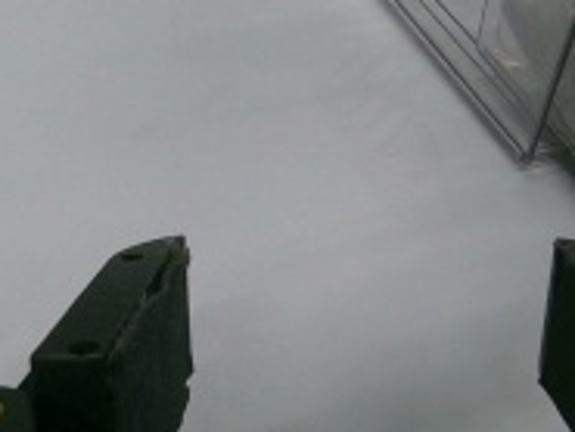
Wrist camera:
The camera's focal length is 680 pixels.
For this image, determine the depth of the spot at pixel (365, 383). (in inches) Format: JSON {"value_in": 5.0}
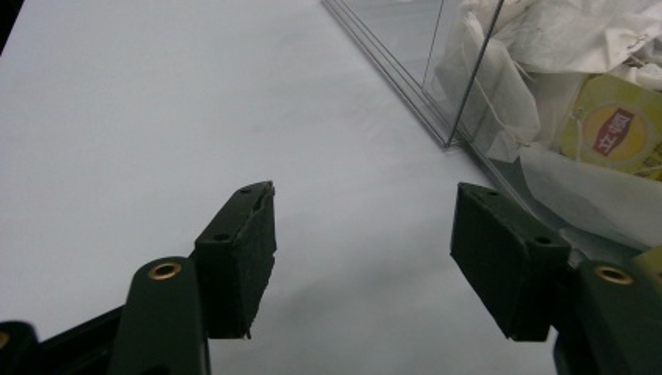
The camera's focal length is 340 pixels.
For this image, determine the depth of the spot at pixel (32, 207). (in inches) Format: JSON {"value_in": 5.5}
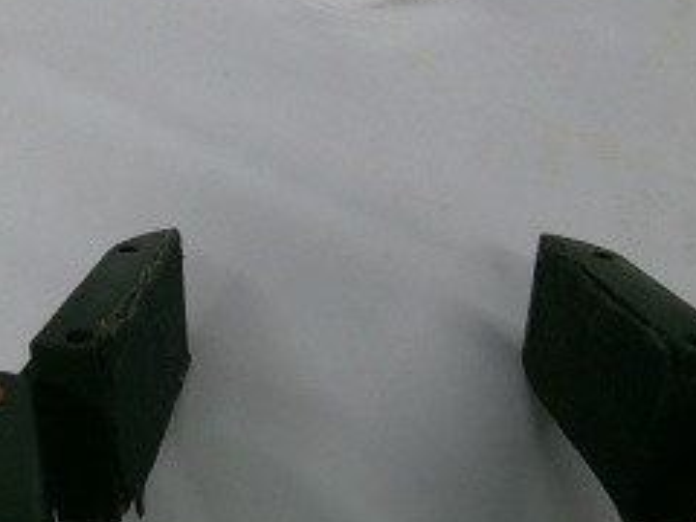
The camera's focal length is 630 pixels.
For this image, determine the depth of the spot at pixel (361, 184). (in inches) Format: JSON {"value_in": 5.0}
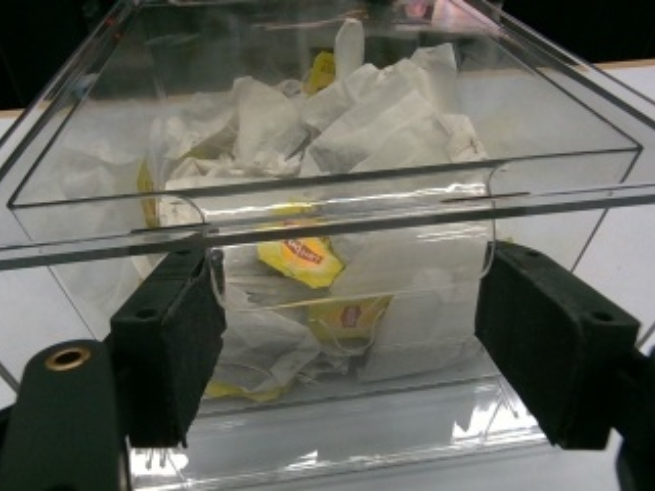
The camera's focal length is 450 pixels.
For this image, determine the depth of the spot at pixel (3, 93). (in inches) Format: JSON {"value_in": 43.1}
